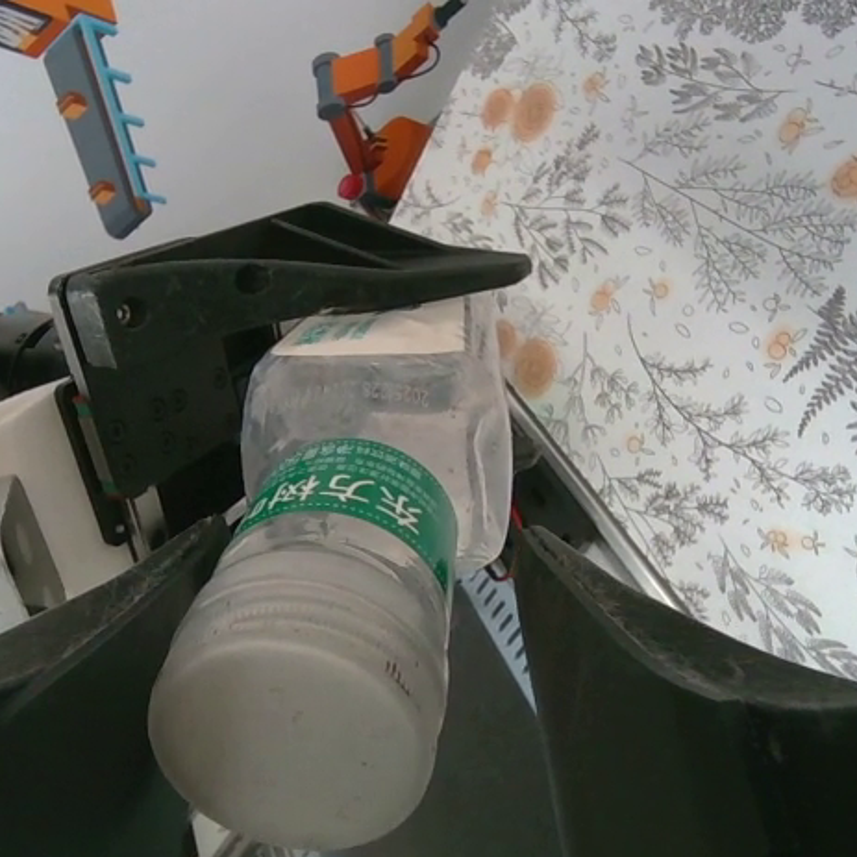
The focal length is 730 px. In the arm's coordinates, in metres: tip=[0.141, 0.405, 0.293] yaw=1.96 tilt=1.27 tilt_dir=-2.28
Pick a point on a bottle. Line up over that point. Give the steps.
Bottle: at (374, 398)
Going straight down, the gripper lands at: (471, 536)
Error right in the image ≈ -0.002 m
Error up in the image ≈ 0.029 m
Image right, in the arm's axes = (cos(yaw), sin(yaw)) = (cos(1.96), sin(1.96)) = (-0.379, 0.925)
Image up, in the arm's axes = (-sin(yaw), cos(yaw)) = (-0.925, -0.379)
Move = error right * image right + error up * image up = -0.002 * (-0.379, 0.925) + 0.029 * (-0.925, -0.379) = (-0.026, -0.013) m
New position = tip + move = (0.141, 0.405) + (-0.026, -0.013) = (0.115, 0.392) m
Length of the move = sqrt((-0.026)^2 + (-0.013)^2) = 0.029 m
Lined up to begin with (within 0.02 m)? 0.029 >= 0.02, so no
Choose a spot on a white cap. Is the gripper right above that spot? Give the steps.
White cap: at (311, 713)
Going straight down, the gripper lands at: (471, 536)
Error right in the image ≈ 0.045 m (as if seen from straight overhead; perspective puts the point's pixel left of the landing spot)
Error up in the image ≈ -0.023 m
Image right, in the arm's axes = (cos(yaw), sin(yaw)) = (cos(1.96), sin(1.96)) = (-0.379, 0.925)
Image up, in the arm's axes = (-sin(yaw), cos(yaw)) = (-0.925, -0.379)
Move = error right * image right + error up * image up = 0.045 * (-0.379, 0.925) + (-0.023) * (-0.925, -0.379) = (0.004, 0.050) m
New position = tip + move = (0.141, 0.405) + (0.004, 0.050) = (0.145, 0.455) m
Length of the move = sqrt(0.004^2 + 0.050^2) = 0.050 m
Lined up (within 0.02 m)? 0.050 >= 0.02, so no
